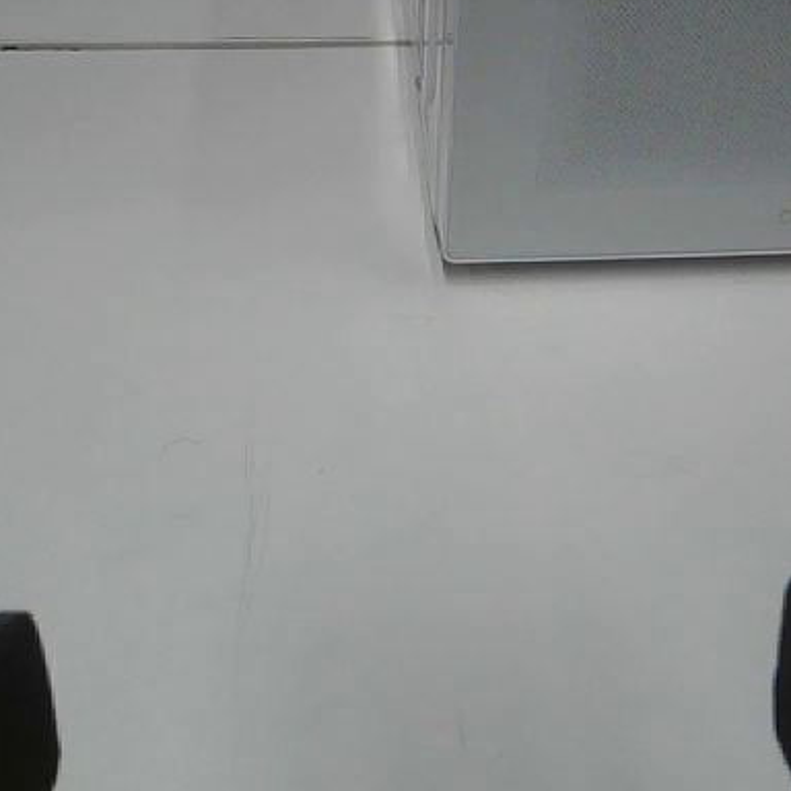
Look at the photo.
[request] Relative to the gripper, how far over to the left or right is the microwave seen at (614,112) in centimeters? Leave out the unit. Positive means left.
[reply] -9
[request] how far forward must the claw go to be level with the microwave
I need it in centimeters. Leave out the unit.
[reply] 38
